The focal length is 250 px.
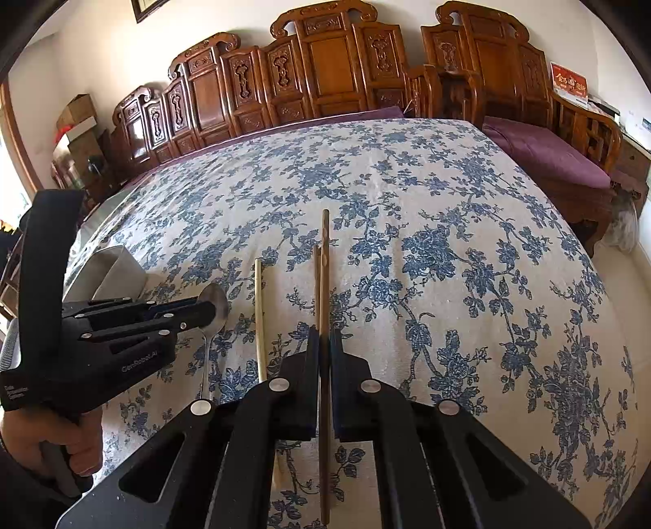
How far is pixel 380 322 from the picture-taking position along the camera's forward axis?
0.557ft

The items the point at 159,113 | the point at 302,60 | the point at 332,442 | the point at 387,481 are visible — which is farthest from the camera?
the point at 159,113

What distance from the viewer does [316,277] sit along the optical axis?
8.19 inches

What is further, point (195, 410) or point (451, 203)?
point (451, 203)

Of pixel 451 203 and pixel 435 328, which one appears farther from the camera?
pixel 451 203

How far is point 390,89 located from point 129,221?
113.4 cm

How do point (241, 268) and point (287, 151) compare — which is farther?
point (287, 151)

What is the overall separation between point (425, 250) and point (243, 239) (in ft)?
0.628

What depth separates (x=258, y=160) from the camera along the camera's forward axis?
44.5cm

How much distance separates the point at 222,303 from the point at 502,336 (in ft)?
0.718

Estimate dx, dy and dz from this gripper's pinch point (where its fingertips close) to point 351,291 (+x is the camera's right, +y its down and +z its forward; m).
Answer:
(0.020, -0.023, 0.064)

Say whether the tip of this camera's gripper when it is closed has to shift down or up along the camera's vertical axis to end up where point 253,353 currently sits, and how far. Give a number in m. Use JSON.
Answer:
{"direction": "down", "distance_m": 0.021}

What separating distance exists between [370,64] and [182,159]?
1106 mm

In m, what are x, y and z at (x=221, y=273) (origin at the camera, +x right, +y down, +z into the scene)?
(-0.104, -0.001, 0.239)

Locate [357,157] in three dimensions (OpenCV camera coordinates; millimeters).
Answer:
(53, -184, 360)

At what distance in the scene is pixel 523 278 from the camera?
162 mm

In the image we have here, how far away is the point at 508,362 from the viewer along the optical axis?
0.412ft

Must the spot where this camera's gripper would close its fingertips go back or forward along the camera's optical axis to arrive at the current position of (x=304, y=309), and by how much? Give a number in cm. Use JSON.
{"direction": "forward", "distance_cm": 6.2}

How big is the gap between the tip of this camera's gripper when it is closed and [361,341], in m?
0.043

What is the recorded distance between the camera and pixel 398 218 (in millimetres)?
241

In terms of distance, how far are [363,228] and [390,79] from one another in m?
1.076

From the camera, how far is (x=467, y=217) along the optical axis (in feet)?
0.735

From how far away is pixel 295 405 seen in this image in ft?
0.234

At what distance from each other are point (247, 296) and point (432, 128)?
48.1 cm

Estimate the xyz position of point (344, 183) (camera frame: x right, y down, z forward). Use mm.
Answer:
(27, -118, 307)

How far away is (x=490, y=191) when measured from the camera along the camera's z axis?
24.6 centimetres

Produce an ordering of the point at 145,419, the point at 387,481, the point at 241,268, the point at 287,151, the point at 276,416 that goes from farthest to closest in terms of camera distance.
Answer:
1. the point at 287,151
2. the point at 241,268
3. the point at 145,419
4. the point at 276,416
5. the point at 387,481
